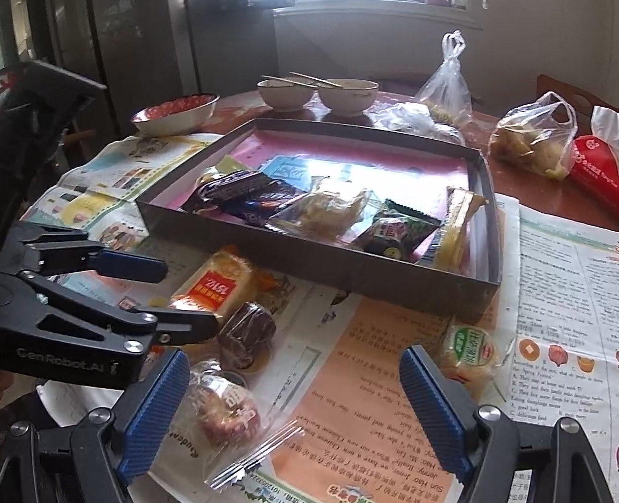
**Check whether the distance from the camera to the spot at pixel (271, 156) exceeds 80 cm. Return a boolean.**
false

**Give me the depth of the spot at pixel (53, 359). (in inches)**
Approximately 3.0 in.

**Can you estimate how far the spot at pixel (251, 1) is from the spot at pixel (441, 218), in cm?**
Best guess: 102.4 cm.

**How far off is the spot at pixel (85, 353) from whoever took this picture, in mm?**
83 mm or so.

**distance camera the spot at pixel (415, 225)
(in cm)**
About 21.6 cm from the camera.

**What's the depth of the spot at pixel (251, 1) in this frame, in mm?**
Around 794 mm.

